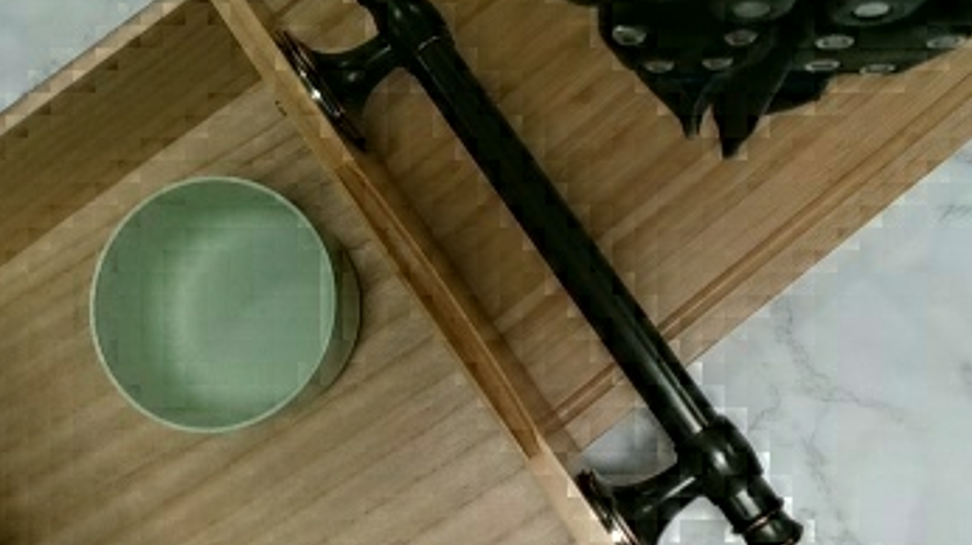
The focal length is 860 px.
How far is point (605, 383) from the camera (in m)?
0.42
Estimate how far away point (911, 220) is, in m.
0.43
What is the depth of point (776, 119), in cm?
43.0
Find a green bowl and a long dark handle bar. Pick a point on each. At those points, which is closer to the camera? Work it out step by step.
Green bowl: pixel (220, 301), depth ≈ 42.1 cm
Long dark handle bar: pixel (557, 245), depth ≈ 36.1 cm
Depths: 36.1 < 42.1
Answer: long dark handle bar
